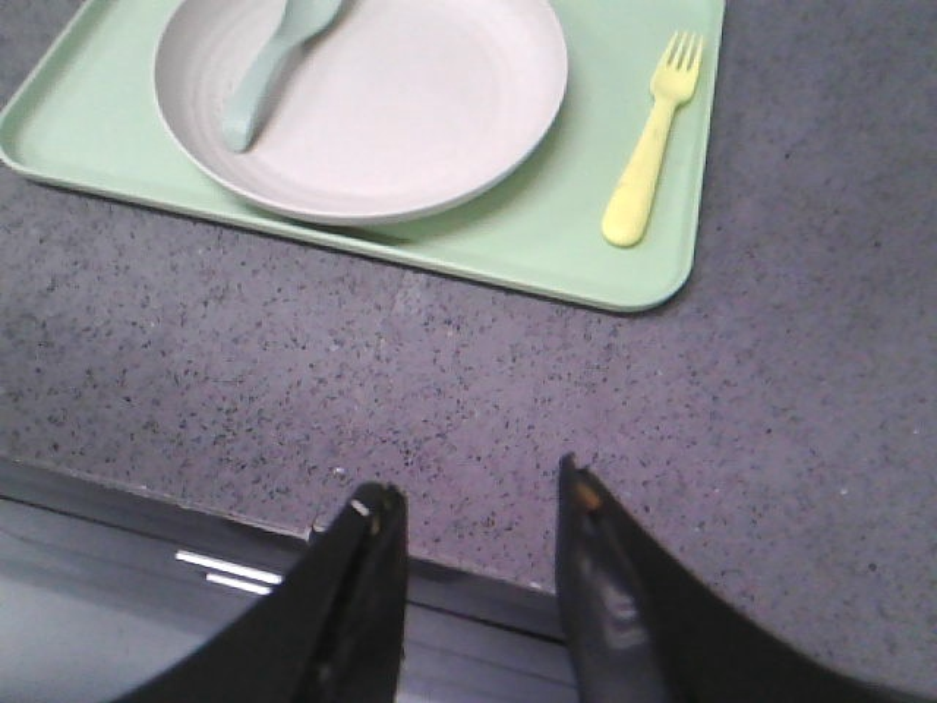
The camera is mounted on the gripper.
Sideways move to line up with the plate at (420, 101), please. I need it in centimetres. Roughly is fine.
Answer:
3 cm to the left
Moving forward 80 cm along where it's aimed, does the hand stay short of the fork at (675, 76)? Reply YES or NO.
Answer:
NO
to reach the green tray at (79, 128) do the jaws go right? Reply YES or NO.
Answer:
NO
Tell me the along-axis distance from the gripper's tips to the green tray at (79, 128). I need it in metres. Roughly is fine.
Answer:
approx. 0.32 m
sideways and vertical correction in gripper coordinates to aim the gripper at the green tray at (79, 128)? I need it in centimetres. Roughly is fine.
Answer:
22 cm to the left, then 4 cm up
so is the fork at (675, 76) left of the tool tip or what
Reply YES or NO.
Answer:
NO
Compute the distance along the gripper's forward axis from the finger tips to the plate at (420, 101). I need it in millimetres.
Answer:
approx. 345 mm
